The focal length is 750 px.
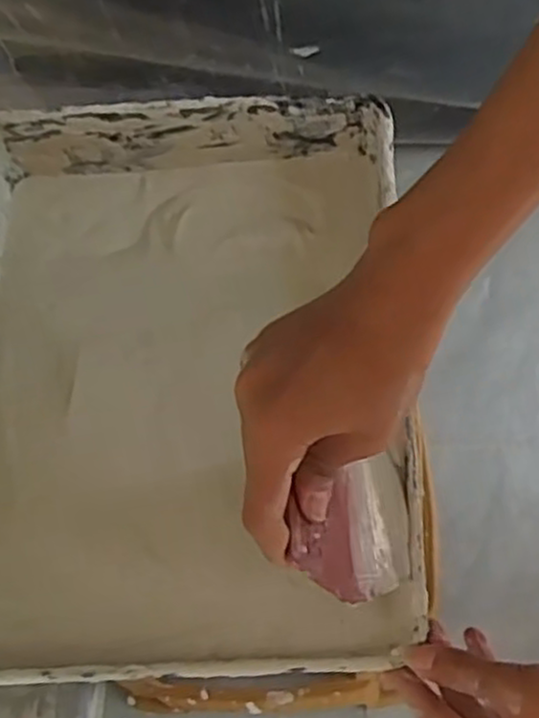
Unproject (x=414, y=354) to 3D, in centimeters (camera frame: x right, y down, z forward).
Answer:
(5.8, -0.1, 29.6)

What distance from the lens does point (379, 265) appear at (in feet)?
0.97

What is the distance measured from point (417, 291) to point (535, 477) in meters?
0.69

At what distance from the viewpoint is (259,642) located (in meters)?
0.39

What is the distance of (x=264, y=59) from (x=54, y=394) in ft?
1.99

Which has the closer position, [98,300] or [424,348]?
[424,348]

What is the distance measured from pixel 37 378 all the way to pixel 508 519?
616 millimetres

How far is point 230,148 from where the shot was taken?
53.7cm

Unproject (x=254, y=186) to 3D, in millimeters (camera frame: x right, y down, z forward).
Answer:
(-9, -119, 543)

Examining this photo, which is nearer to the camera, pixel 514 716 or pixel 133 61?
pixel 514 716

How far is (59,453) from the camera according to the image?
45.2 cm

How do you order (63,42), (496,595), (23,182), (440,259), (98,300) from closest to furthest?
1. (440,259)
2. (98,300)
3. (23,182)
4. (496,595)
5. (63,42)

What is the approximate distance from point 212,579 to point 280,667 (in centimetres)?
6.4

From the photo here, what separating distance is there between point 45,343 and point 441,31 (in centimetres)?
62.3

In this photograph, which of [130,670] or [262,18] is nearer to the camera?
[130,670]

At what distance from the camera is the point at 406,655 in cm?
36.4

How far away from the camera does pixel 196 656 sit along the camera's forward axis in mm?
387

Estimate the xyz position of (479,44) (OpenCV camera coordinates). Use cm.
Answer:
(24.4, -35.9, 88.5)

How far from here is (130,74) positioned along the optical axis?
3.340 feet

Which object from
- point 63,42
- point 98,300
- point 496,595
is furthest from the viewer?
point 63,42

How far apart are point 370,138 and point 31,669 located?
1.273 ft

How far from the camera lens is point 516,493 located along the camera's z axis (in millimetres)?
890

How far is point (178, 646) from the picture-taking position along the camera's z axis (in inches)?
15.50
